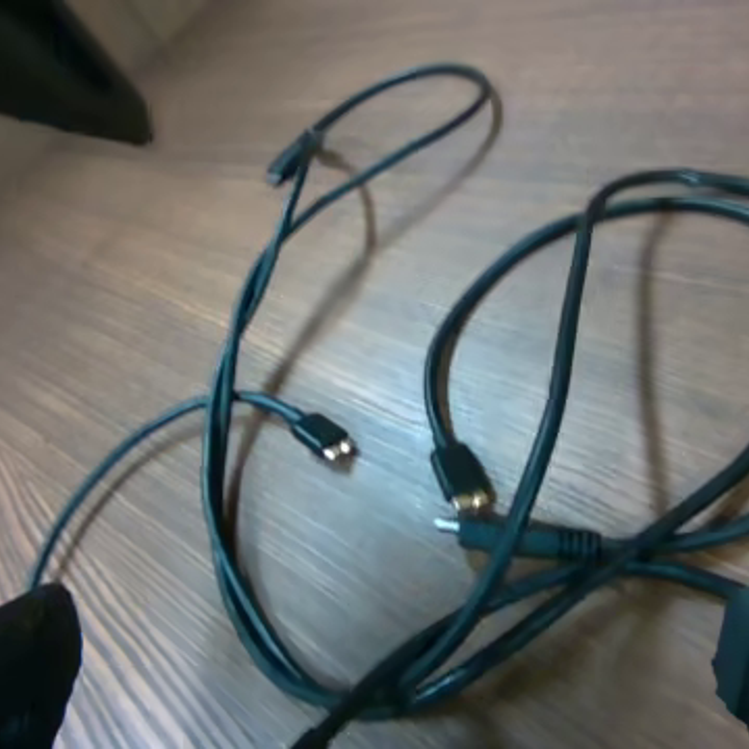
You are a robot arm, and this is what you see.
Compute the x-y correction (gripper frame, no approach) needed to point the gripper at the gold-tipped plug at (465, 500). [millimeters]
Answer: 19 mm to the right, then 67 mm down
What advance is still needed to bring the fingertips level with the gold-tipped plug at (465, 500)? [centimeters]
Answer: 12.4 cm
